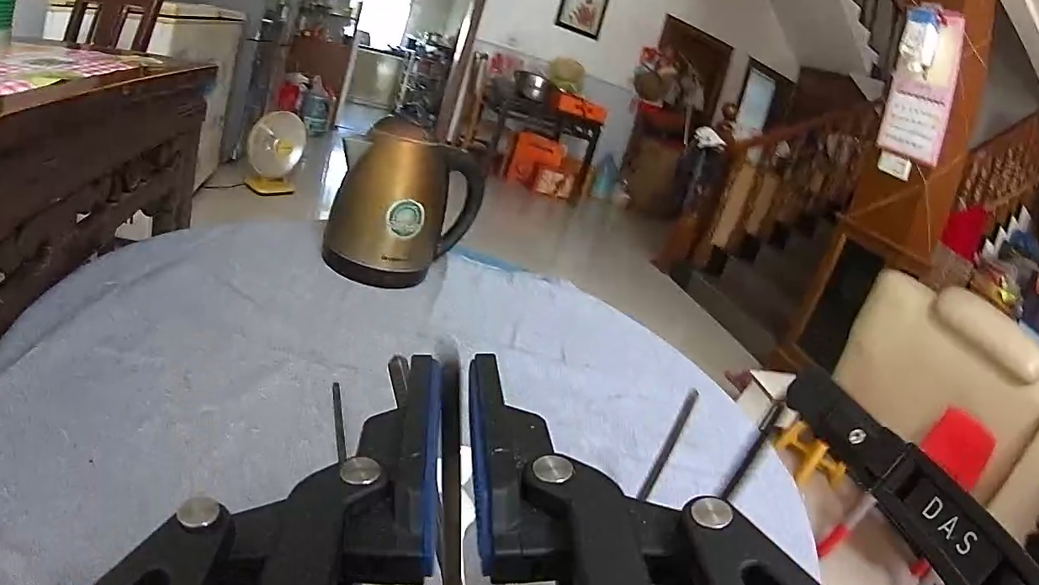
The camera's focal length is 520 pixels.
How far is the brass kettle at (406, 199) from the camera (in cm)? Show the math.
Real size ≈ 20.8 cm
Edges: (362, 283), (438, 142)
Size in pixels = sqrt((438 - 362)^2 + (283 - 142)^2) = 160 px
Depth = focal length * real size / size in pixels = 520 * 20.8 / 160 = 67.6 cm
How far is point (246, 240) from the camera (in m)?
0.68
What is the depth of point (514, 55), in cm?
457.8
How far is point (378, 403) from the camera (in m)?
0.46
